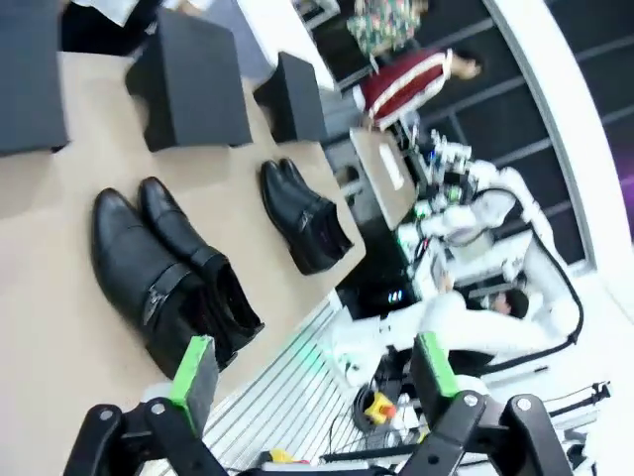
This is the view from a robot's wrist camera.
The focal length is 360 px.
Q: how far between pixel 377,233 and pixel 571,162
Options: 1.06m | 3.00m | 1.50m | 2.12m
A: 3.00m
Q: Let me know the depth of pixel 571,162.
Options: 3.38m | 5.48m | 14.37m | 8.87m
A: 3.38m
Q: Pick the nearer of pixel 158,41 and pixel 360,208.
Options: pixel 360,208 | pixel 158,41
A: pixel 158,41
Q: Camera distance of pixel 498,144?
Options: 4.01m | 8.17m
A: 4.01m
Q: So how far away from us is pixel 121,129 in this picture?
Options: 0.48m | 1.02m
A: 0.48m
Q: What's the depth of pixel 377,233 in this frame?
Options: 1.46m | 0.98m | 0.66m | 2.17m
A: 2.17m
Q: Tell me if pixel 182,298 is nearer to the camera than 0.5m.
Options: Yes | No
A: Yes
